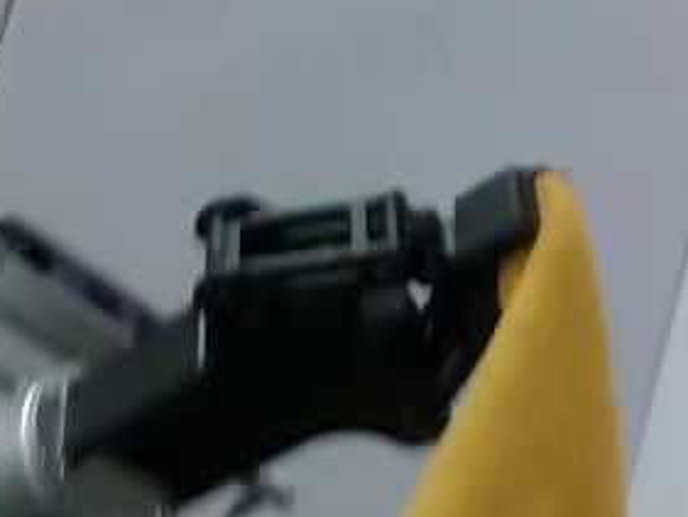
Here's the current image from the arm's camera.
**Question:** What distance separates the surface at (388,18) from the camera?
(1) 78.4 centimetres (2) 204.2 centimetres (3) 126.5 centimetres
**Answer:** (1) 78.4 centimetres

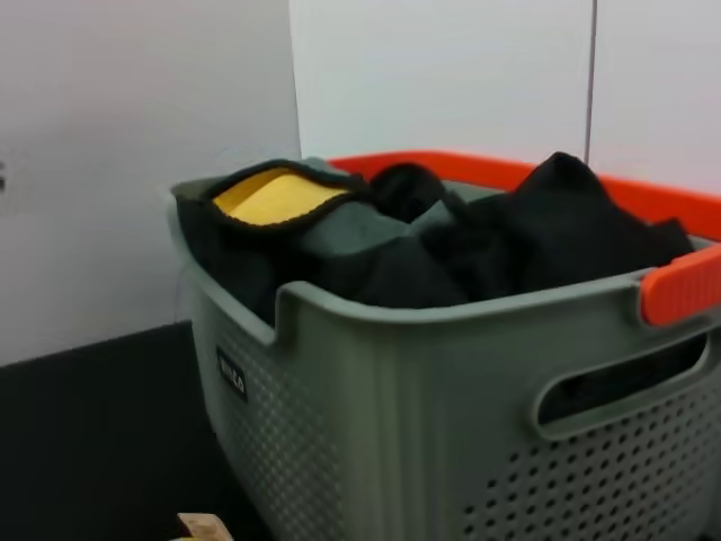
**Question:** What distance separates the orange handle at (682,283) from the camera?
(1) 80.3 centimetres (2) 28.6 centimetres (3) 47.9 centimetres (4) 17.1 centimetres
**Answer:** (2) 28.6 centimetres

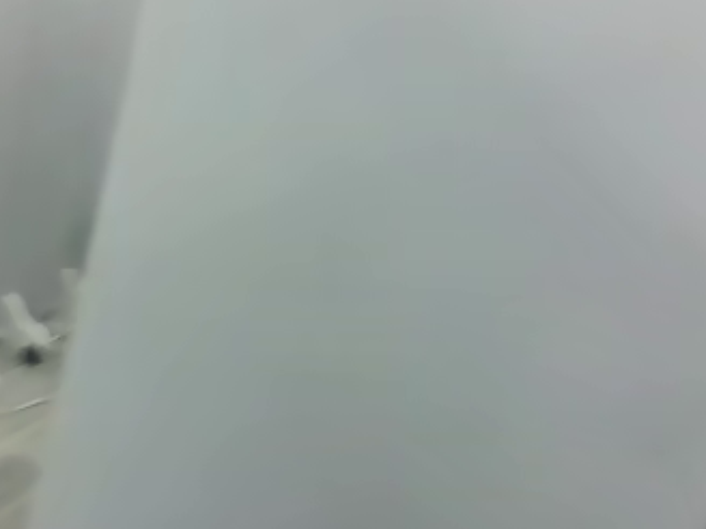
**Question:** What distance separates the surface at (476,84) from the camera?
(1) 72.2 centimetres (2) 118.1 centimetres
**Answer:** (1) 72.2 centimetres

